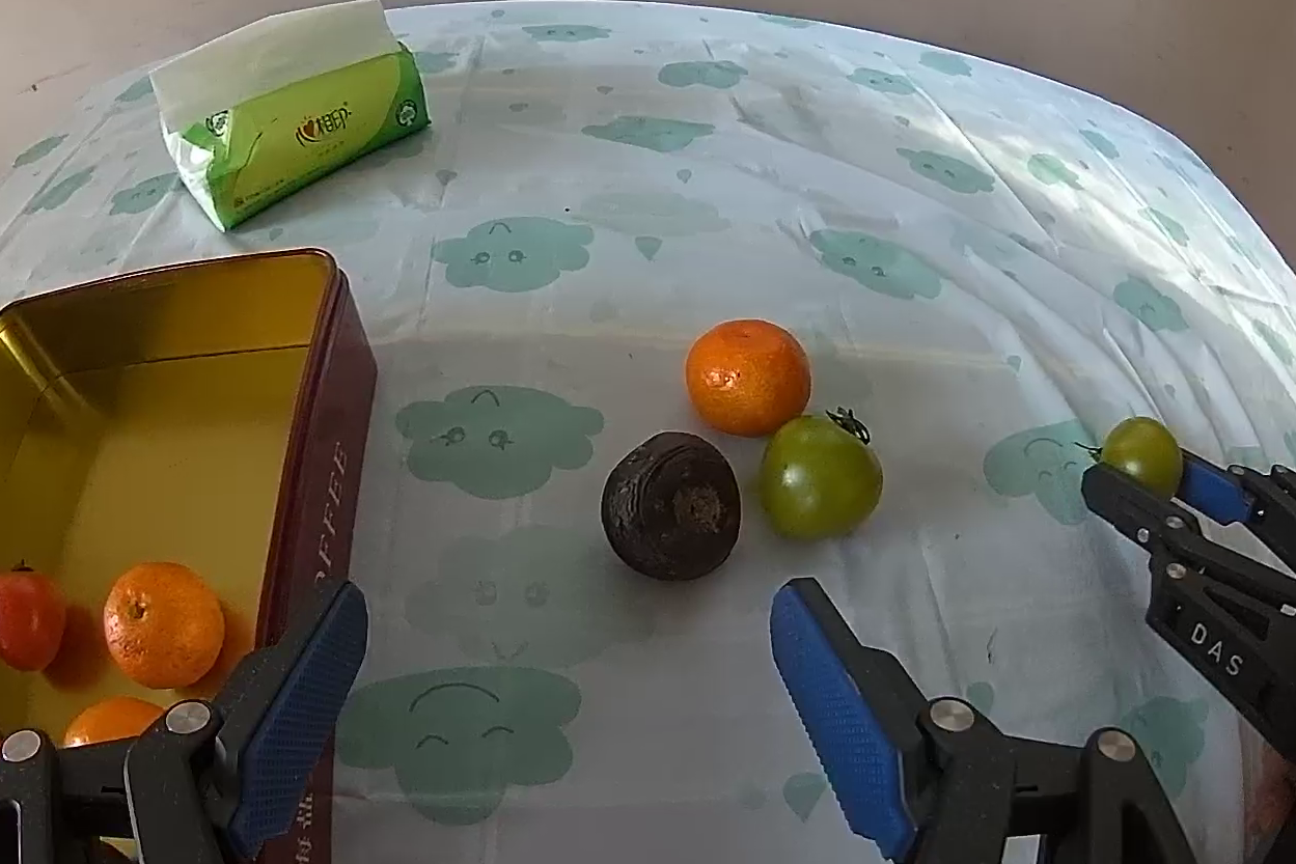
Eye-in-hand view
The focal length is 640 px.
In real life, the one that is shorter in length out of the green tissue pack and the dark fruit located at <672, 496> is the dark fruit.
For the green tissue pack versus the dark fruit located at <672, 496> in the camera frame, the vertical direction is up.
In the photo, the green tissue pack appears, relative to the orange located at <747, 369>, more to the left.
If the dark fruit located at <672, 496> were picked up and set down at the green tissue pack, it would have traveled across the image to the left.
